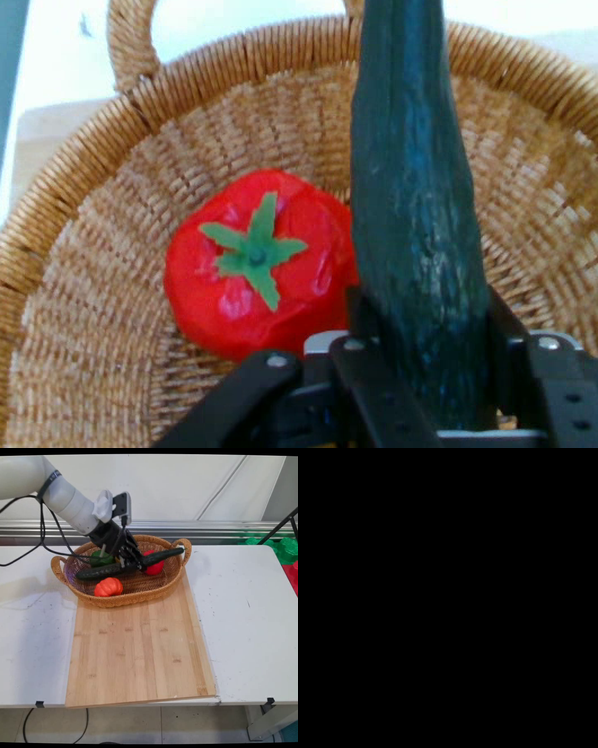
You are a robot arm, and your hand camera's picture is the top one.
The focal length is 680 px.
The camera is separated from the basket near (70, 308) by 283 mm.
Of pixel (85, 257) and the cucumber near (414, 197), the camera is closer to the cucumber near (414, 197).
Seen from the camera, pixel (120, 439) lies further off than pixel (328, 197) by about 39 mm.
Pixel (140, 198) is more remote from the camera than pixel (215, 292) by 56 mm.
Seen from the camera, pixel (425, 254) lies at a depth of 157 mm.
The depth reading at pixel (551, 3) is 345 mm.
